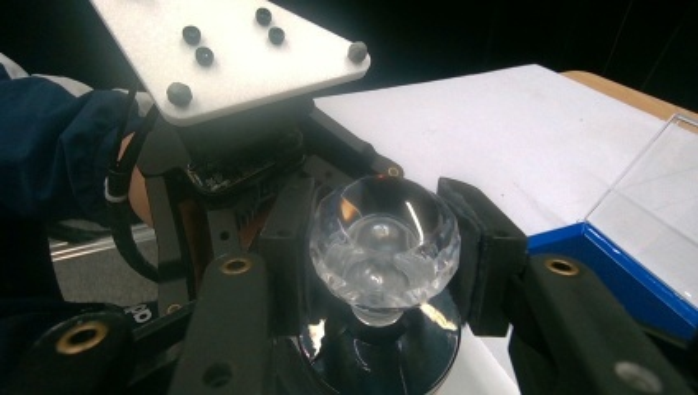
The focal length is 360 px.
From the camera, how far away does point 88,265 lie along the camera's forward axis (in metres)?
1.042

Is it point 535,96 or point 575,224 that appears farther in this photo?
point 535,96

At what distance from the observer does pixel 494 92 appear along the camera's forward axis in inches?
18.22

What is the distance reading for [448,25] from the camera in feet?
3.869

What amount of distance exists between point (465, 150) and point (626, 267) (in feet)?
0.569

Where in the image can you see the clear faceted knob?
[382,239]

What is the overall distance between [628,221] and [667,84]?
4.104ft

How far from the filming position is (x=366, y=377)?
0.089m

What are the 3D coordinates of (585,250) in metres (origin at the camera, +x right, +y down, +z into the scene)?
(0.154, 0.035, 0.231)

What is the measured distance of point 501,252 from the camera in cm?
7.3

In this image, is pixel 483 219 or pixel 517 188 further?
pixel 517 188

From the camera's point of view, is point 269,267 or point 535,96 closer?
point 269,267

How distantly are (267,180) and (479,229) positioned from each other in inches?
3.95

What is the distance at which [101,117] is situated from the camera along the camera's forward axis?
0.210 meters

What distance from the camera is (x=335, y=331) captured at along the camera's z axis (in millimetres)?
92

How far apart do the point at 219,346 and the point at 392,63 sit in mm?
1207

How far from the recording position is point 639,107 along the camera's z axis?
456 millimetres

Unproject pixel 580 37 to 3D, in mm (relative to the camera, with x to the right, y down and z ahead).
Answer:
(805, -557, 1233)
